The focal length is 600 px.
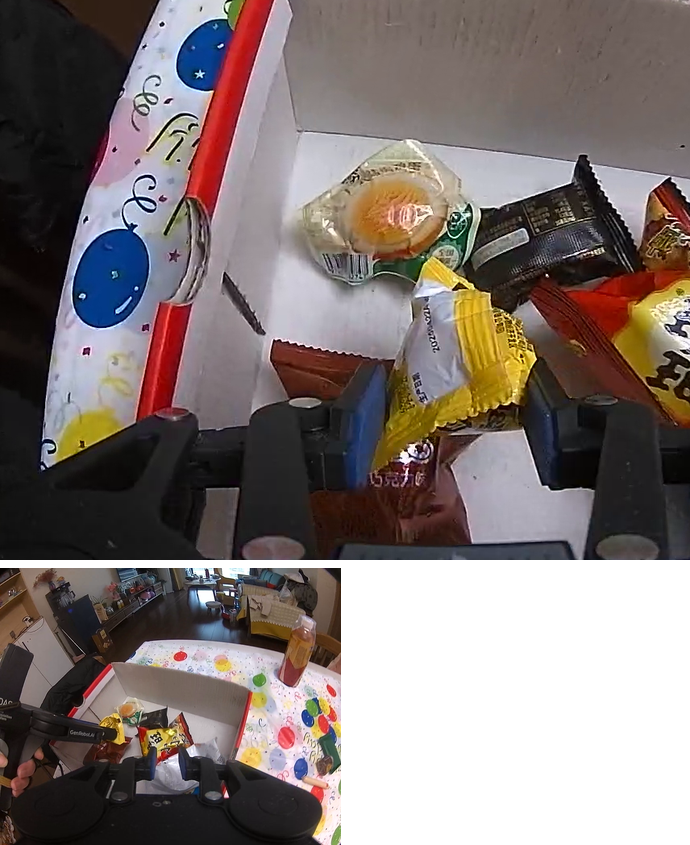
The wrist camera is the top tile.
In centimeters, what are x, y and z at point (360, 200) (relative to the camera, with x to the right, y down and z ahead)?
(0.6, -3.0, 23.0)

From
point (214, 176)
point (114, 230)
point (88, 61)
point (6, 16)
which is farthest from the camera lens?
point (88, 61)

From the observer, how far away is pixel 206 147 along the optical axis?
0.156 metres

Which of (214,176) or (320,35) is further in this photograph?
(320,35)

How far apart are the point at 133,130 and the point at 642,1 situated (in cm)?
23.4

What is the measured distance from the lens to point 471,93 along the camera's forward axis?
233 millimetres

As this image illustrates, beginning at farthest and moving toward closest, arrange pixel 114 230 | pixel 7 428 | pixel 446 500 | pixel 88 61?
pixel 88 61
pixel 7 428
pixel 114 230
pixel 446 500

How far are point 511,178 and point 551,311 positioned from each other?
84 mm

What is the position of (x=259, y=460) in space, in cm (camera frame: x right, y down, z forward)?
(-1.3, 2.7, 8.7)

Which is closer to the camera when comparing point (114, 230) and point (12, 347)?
point (114, 230)

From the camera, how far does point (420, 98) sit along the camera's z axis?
9.47 inches

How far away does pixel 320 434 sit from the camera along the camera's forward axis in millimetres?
107

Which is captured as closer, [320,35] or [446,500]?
[446,500]

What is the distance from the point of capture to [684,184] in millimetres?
259

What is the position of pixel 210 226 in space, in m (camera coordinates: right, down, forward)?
(-0.036, -0.014, 0.157)

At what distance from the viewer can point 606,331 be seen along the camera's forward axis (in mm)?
189

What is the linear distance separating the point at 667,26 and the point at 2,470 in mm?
376

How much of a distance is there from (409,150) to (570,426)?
0.156m

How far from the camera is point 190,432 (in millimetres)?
98

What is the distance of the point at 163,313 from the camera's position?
5.60 inches

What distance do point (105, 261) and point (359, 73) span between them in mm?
139

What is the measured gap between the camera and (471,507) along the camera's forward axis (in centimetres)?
22.0

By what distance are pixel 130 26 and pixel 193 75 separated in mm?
1130
